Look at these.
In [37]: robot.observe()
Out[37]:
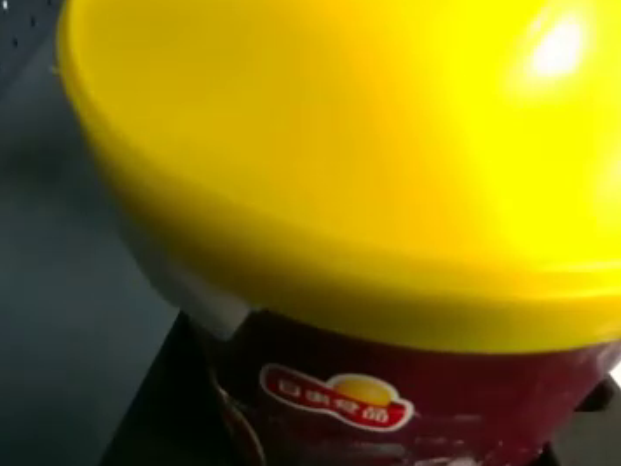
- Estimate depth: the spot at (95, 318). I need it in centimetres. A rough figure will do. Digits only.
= 27
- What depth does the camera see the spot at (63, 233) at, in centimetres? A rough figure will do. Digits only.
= 30
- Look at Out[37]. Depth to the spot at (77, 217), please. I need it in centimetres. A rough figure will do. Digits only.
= 31
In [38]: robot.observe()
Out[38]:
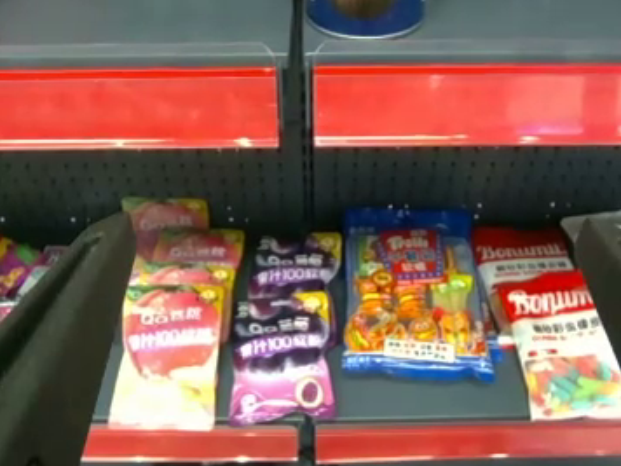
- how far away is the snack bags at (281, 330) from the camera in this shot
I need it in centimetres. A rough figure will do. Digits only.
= 65
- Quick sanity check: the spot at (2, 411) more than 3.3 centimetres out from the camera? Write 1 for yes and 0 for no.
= 1
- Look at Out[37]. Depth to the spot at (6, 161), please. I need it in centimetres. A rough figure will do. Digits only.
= 33
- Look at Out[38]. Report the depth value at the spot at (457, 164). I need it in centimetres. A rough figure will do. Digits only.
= 71
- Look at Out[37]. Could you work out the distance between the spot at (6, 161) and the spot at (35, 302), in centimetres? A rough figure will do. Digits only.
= 10
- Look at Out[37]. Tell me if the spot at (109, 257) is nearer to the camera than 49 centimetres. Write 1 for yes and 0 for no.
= 1
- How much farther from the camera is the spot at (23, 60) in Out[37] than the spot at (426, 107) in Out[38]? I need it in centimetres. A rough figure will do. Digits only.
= 9
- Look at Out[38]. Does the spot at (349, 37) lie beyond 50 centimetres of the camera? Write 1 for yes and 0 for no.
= 0
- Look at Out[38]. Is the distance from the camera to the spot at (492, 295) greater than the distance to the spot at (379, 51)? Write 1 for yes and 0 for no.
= 1
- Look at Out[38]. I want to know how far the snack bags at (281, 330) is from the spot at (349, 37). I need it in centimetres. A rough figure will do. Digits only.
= 41
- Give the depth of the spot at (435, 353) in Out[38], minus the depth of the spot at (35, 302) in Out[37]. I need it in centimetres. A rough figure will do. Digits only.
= 33
